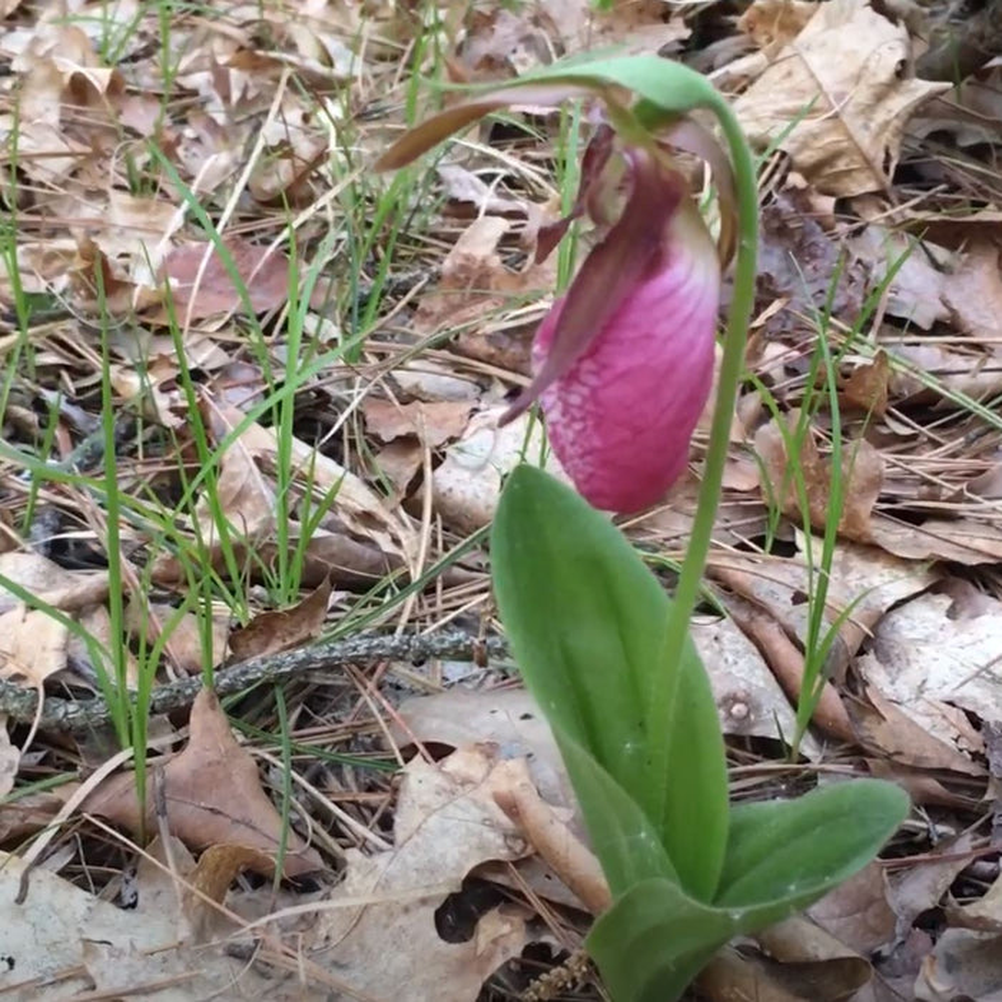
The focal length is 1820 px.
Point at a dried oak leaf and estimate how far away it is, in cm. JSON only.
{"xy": [209, 798], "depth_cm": 42.3}
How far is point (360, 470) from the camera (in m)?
0.55
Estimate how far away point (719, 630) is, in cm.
48.5
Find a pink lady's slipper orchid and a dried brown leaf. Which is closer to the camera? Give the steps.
Pink lady's slipper orchid: pixel (624, 311), depth ≈ 31.5 cm
Dried brown leaf: pixel (421, 883), depth ≈ 41.2 cm
Depths: 31.5 < 41.2
Closer to the camera: pink lady's slipper orchid
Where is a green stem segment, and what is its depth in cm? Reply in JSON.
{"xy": [716, 434], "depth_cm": 33.1}
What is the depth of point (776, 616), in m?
0.49
